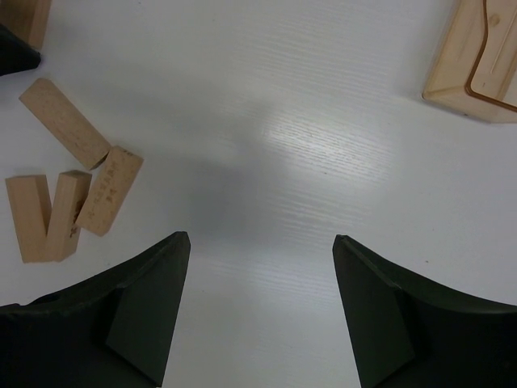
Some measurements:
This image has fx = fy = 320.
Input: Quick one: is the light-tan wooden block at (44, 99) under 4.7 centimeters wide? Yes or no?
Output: yes
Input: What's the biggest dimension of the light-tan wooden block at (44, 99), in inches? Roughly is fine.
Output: 3
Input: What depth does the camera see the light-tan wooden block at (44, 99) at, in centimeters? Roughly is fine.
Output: 25
